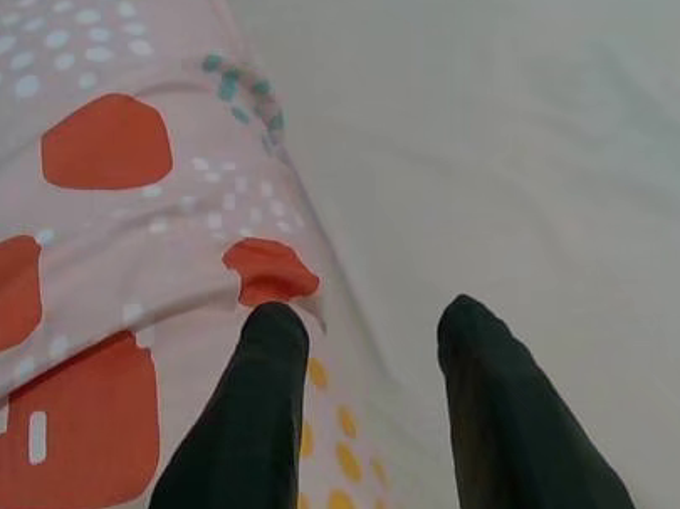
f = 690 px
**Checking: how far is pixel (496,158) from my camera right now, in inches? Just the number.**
19.0

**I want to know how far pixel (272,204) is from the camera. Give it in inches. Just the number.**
13.4

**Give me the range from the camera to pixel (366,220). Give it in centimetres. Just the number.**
45.8

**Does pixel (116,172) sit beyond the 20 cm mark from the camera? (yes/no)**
yes

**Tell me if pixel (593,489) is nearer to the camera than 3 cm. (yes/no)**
no

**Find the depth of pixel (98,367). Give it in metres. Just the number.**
0.245

